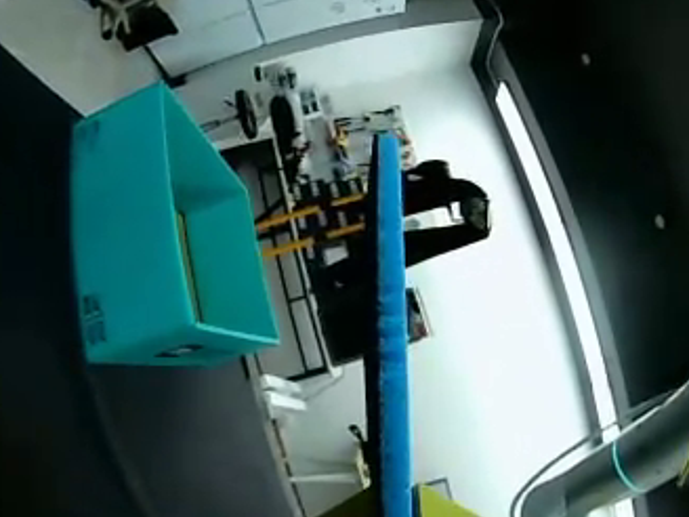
<question>From the camera's viewpoint, is the spot at [572, 511] closer in than the spot at [652, 396]? Write 1 for yes and 0 for no.</question>
<answer>1</answer>
<question>Looking at this photo, what's the depth of the spot at [618, 335]?</question>
<answer>About 273 cm.</answer>
<question>Distance from camera: which is greater, the spot at [217, 278] or the spot at [555, 221]?</question>
<answer>The spot at [555, 221].</answer>
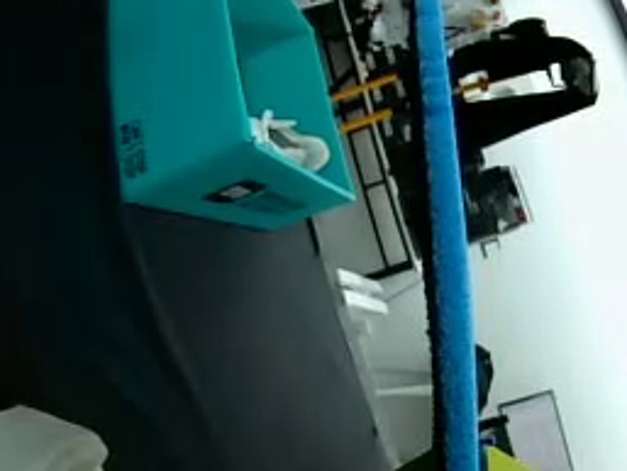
<question>From the camera's viewpoint, is the insole at [445, 218] closer in than the spot at [464, 50]? Write 1 for yes and 0 for no.</question>
<answer>1</answer>
<question>Looking at this photo, what's the depth of the spot at [596, 445]?</question>
<answer>About 276 cm.</answer>
<question>Distance from camera: which is greater, the spot at [267, 399] or the spot at [408, 240]?</question>
<answer>The spot at [408, 240].</answer>
